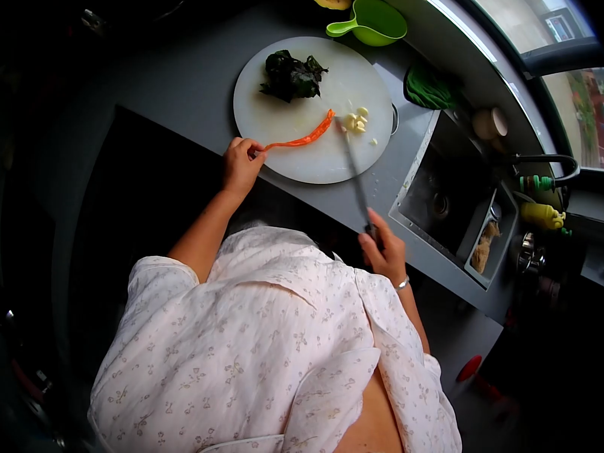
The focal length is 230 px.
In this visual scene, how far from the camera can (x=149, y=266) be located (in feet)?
0.84

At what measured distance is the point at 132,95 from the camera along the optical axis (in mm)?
409

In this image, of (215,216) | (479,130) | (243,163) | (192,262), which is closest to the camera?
(192,262)

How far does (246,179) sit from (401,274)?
324 millimetres

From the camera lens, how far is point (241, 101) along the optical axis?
44.1cm

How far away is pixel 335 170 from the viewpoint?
1.648ft

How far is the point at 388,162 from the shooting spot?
0.54 metres

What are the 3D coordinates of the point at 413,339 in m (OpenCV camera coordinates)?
(0.135, 0.136, 0.234)

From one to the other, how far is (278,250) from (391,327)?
0.684ft

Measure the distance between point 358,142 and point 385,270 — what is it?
29.2cm

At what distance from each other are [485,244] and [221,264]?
3.116 feet

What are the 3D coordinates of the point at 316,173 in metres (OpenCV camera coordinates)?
(0.032, -0.115, 0.495)

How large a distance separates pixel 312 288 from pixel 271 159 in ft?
1.08

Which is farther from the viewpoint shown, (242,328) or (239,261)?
(239,261)

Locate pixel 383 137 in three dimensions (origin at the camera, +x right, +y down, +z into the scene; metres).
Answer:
(0.197, -0.211, 0.506)

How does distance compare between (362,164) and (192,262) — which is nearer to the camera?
(192,262)

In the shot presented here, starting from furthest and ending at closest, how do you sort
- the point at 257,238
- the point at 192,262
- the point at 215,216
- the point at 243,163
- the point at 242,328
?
1. the point at 257,238
2. the point at 243,163
3. the point at 215,216
4. the point at 192,262
5. the point at 242,328

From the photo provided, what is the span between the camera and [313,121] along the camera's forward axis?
0.47 metres

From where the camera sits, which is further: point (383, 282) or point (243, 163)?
point (243, 163)

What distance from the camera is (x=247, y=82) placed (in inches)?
17.05

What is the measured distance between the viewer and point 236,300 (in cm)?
19.1

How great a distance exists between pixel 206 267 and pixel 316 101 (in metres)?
0.40

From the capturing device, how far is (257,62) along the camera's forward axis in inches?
16.90
